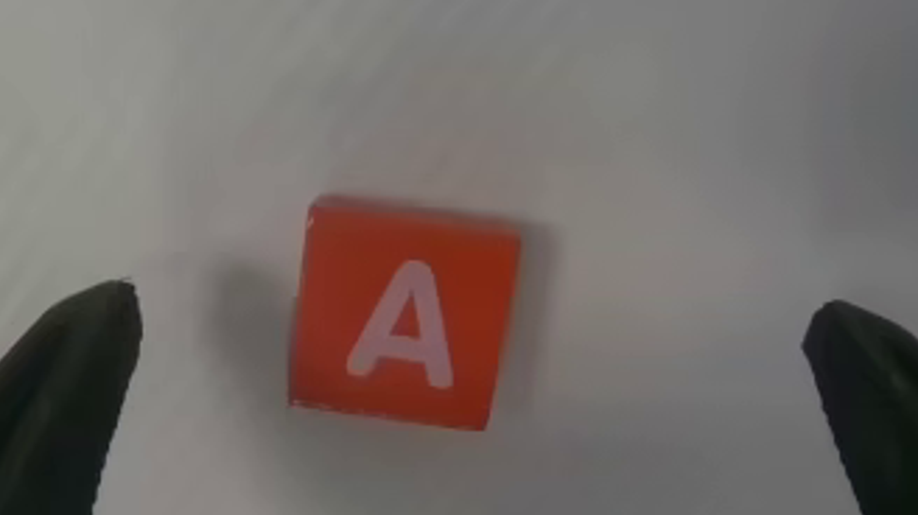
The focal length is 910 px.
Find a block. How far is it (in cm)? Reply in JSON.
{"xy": [404, 314], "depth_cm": 12.9}
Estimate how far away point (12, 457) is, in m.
0.091
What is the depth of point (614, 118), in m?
0.136
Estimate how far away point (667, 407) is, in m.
0.149
